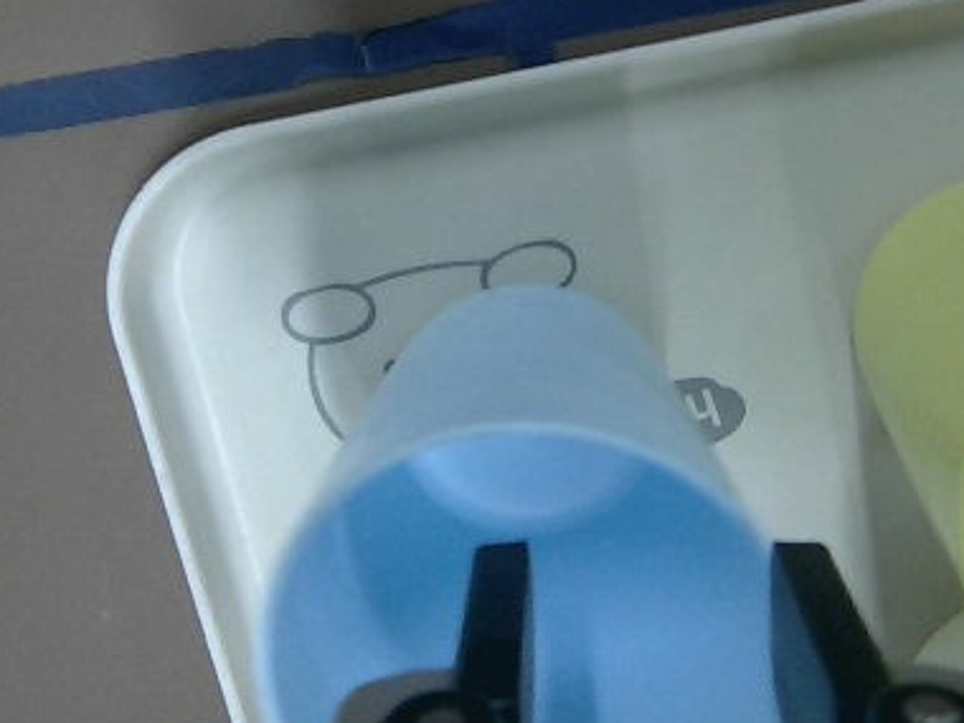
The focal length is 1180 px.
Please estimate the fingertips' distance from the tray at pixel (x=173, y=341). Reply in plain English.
About 11.7 centimetres from the tray at pixel (x=173, y=341).
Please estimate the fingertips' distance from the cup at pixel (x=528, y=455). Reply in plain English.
About 7.8 centimetres from the cup at pixel (x=528, y=455).
